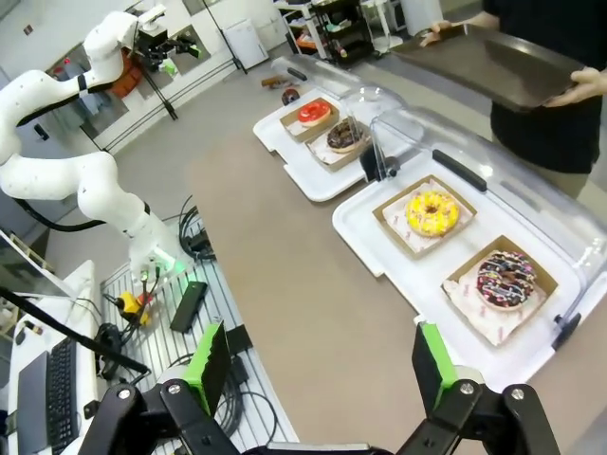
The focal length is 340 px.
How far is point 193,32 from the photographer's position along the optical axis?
338.8 cm

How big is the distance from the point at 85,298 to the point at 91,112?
3.27m

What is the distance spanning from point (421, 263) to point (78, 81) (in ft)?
3.19

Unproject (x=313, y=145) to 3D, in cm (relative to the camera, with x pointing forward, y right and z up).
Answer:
(84.0, 1.4, 22.4)

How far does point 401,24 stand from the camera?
10.099 ft

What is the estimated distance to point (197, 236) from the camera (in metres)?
1.01

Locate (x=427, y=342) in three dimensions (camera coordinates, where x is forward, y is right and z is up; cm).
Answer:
(11.4, 4.3, -3.8)

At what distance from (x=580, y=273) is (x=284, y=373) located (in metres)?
0.45

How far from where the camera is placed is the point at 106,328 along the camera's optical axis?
88.1 centimetres

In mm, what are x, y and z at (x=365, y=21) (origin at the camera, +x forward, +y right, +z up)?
(2812, 548, 2036)

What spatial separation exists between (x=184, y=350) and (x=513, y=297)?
0.75 metres

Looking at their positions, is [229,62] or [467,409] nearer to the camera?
[467,409]

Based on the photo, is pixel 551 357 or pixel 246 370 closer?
pixel 551 357

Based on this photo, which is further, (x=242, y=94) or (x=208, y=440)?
(x=242, y=94)

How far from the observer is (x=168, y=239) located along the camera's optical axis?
98.1 cm

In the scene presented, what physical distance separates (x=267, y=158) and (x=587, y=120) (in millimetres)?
779

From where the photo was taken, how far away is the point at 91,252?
2701mm

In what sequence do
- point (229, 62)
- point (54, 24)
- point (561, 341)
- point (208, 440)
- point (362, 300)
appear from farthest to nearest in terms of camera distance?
point (229, 62) > point (54, 24) > point (362, 300) > point (561, 341) > point (208, 440)

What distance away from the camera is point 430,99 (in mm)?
2306

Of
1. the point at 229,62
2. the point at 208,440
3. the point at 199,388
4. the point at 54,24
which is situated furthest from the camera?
the point at 229,62

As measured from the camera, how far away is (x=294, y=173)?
79.3cm

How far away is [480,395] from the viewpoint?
0.08 metres

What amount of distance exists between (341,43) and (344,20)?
0.24 metres
